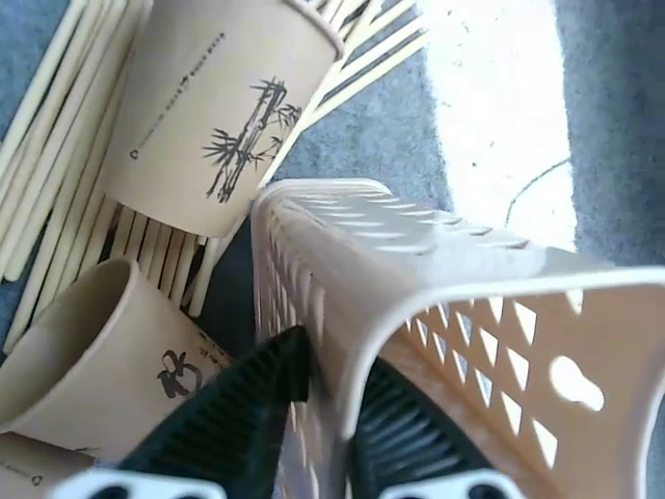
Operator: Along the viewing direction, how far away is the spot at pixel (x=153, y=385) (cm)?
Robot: 17.5 centimetres
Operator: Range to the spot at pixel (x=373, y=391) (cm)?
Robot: 10.1 centimetres
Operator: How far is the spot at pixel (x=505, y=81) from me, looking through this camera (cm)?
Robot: 28.4 centimetres
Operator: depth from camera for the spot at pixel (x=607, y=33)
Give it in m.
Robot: 0.307 metres
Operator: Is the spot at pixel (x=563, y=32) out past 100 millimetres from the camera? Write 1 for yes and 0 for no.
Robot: 1
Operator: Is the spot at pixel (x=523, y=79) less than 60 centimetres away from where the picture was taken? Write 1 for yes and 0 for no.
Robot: 1
